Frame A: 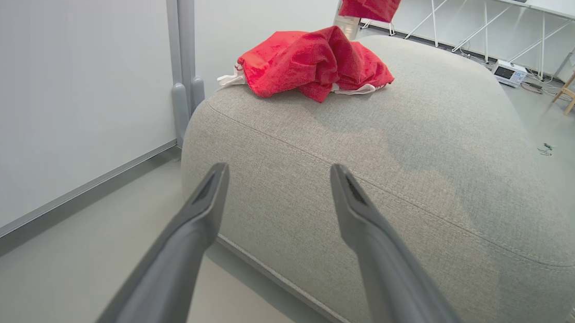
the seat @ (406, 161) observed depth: 30.8 centimeters
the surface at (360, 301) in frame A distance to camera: 32.8 centimeters
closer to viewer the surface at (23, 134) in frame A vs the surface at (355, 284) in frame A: the surface at (355, 284) in frame A
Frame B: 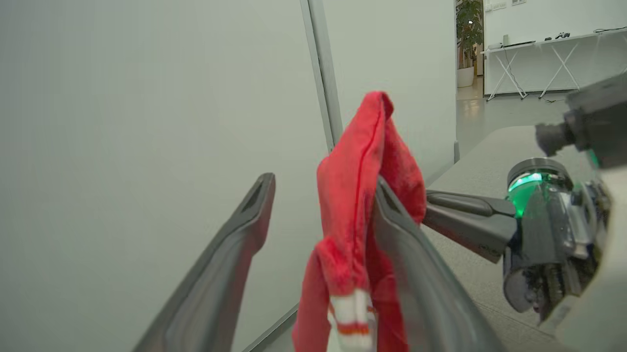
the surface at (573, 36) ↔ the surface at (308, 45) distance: 377.6 centimeters
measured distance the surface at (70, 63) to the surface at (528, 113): 367.3 centimeters
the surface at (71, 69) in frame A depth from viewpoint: 40.6 centimeters
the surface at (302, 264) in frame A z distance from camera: 35.6 centimeters
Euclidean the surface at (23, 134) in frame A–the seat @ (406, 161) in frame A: 59.4 centimeters
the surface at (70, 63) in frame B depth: 34.3 centimeters
